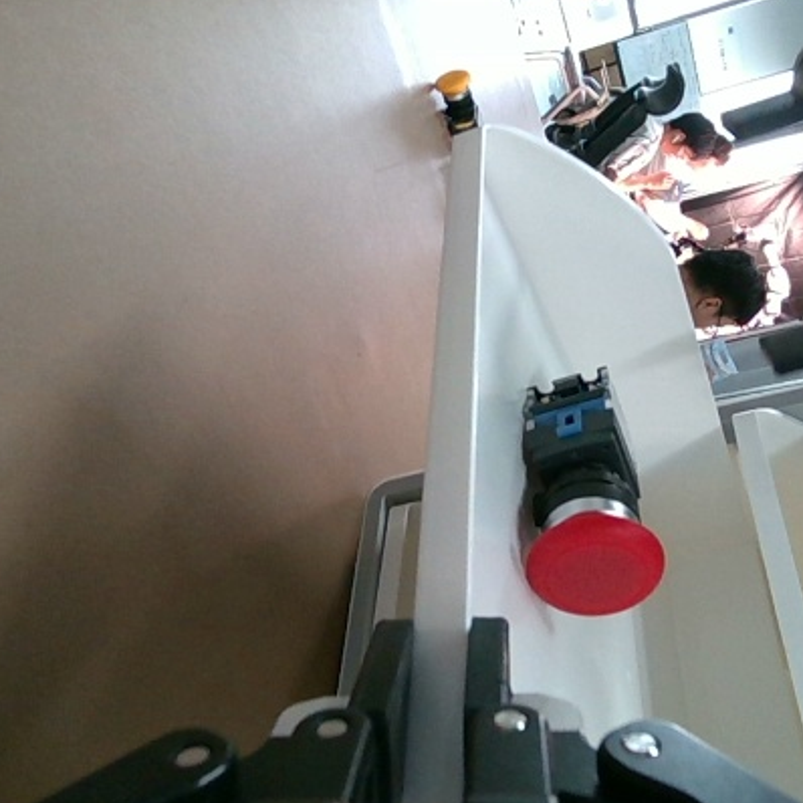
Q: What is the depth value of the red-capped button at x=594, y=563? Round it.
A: 0.22 m
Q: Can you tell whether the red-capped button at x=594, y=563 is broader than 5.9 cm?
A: no
